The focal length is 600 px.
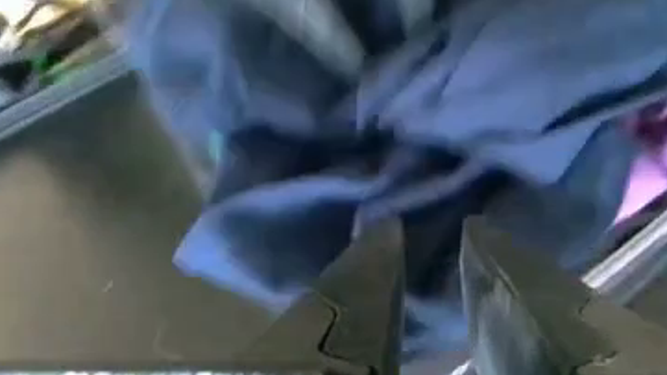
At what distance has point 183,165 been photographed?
34.7 centimetres

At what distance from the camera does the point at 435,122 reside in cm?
15.8

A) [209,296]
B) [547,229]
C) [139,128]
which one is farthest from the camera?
[139,128]

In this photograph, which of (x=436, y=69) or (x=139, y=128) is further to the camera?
(x=139, y=128)

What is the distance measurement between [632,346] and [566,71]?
0.313 feet

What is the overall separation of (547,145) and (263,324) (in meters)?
0.18

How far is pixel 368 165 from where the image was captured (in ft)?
0.57

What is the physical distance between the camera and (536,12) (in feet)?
0.47

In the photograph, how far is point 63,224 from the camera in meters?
0.35

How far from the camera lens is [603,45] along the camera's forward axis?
0.14 m

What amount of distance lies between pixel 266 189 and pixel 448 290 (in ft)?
0.19

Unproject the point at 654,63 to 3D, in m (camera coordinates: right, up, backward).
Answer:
(0.079, 0.030, -0.138)

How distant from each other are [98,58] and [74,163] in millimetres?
72

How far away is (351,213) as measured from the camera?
0.17m

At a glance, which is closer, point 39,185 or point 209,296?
point 209,296

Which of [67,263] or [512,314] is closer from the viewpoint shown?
[512,314]

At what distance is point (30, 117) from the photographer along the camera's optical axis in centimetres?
41.2

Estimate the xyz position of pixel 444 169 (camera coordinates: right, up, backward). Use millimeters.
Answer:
(31, 5, -165)

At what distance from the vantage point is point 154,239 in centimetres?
32.7

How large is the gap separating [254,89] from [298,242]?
46 millimetres

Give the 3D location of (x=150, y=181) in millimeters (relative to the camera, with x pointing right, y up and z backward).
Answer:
(-103, 4, -349)

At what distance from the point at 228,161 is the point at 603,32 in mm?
112

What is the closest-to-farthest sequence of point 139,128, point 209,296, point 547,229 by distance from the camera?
point 547,229 < point 209,296 < point 139,128
